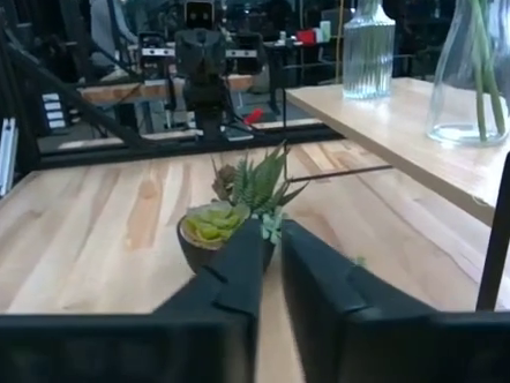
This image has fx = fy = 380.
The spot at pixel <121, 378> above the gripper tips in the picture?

no

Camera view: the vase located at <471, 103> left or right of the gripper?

right

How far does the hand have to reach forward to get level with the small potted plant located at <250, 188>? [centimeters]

24.6 cm

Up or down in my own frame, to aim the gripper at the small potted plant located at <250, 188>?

down

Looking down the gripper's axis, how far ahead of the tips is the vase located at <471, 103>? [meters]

0.182 m

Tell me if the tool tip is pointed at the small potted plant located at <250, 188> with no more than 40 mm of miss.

no

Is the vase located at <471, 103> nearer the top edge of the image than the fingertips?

yes

